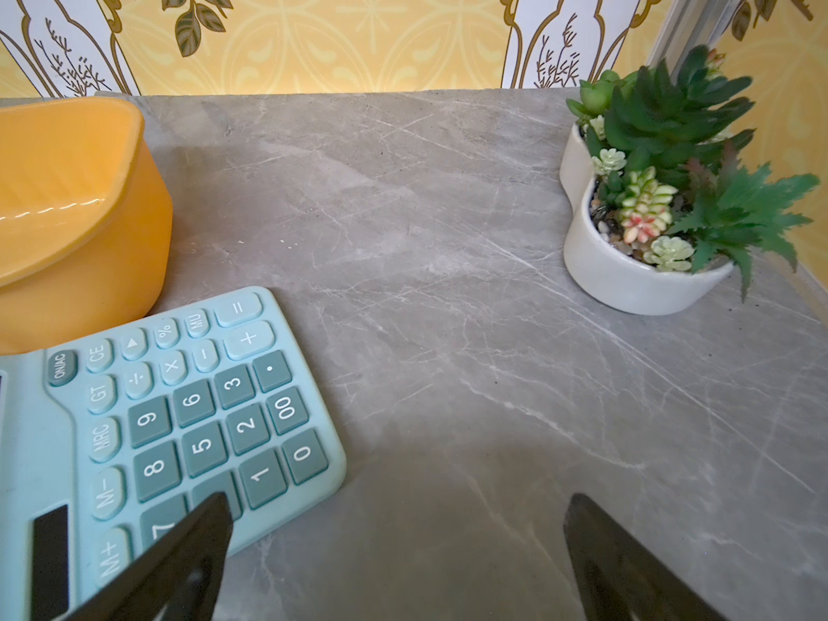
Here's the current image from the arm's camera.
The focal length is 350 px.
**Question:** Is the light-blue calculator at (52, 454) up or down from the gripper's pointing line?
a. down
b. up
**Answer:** a

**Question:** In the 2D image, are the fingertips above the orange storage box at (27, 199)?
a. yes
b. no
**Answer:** b

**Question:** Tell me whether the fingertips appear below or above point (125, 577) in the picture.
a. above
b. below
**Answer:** a

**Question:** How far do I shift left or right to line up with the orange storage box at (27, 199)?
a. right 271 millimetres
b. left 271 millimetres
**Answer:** b

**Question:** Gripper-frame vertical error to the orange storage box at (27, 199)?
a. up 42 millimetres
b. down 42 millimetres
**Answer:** a

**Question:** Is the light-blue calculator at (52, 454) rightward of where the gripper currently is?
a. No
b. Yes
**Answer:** a

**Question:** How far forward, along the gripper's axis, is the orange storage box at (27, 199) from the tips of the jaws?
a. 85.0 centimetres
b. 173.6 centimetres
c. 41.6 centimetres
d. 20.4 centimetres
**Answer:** d

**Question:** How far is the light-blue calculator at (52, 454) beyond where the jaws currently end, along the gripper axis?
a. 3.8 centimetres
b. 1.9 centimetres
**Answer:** a

